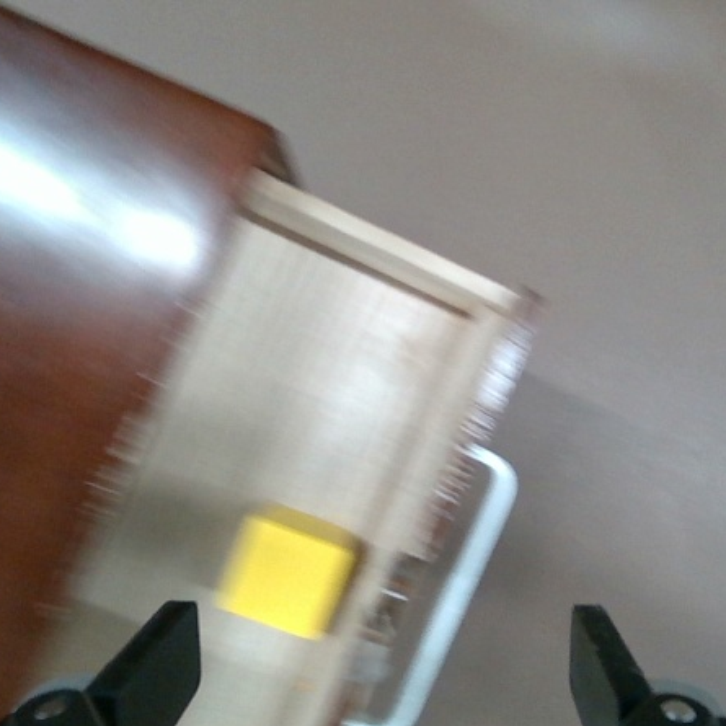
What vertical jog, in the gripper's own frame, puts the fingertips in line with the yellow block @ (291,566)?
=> The gripper should go 3.3 centimetres down.
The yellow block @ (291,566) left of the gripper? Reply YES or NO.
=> YES
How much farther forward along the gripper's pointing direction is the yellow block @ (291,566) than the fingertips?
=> I'd say 14.4 centimetres.
